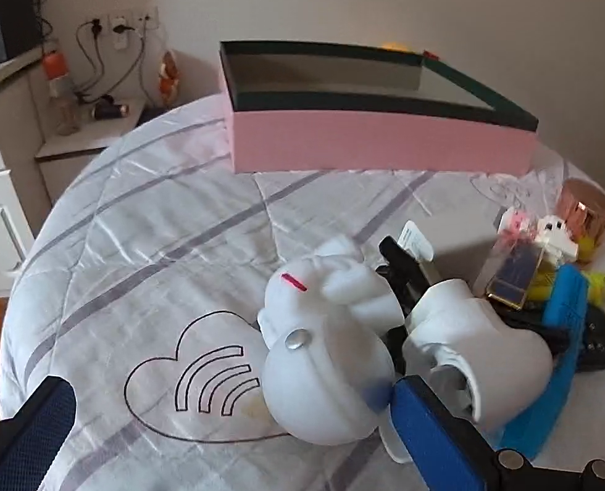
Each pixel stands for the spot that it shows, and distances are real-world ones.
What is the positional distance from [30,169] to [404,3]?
1.380 metres

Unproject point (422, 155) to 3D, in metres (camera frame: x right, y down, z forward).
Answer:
(0.096, -0.071, 0.286)

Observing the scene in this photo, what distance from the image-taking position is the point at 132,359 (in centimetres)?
13.4

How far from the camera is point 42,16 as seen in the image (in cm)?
89.4

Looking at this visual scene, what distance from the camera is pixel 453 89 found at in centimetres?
41.1

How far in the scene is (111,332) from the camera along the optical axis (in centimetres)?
14.3

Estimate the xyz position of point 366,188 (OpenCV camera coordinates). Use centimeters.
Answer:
(4.5, -3.9, 25.9)

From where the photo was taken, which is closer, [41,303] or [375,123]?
[41,303]

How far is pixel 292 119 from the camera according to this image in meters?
0.247

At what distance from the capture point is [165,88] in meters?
1.114

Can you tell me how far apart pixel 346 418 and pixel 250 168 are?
0.645ft

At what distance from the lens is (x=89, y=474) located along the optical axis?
9.8cm

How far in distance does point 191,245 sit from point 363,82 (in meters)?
0.376

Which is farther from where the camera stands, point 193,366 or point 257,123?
point 257,123

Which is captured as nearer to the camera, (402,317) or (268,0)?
(402,317)

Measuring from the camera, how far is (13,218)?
2.650ft

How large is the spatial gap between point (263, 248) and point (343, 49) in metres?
0.353

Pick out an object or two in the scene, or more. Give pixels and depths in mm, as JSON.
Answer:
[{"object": "pink open box", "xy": [381, 117], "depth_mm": 259}]
